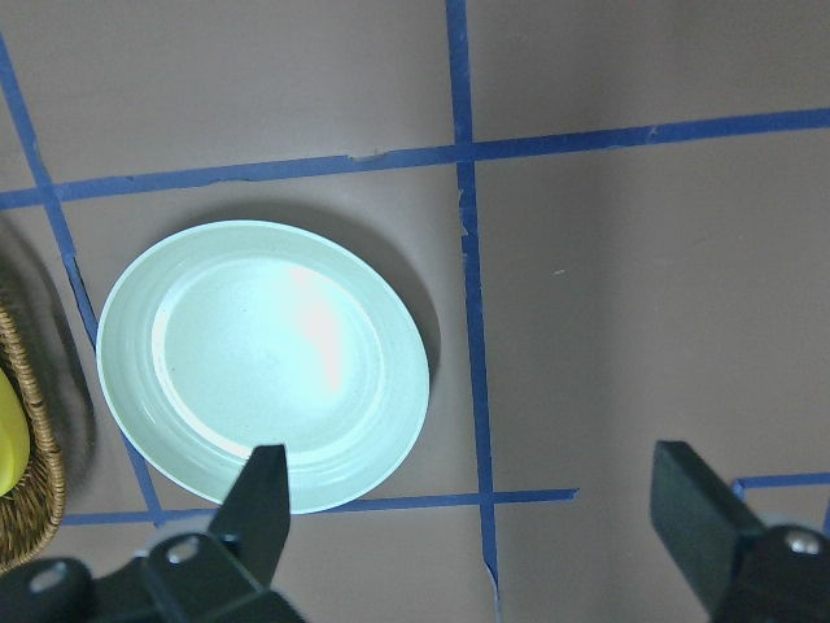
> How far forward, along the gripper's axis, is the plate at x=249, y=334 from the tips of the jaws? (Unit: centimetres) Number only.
20.6
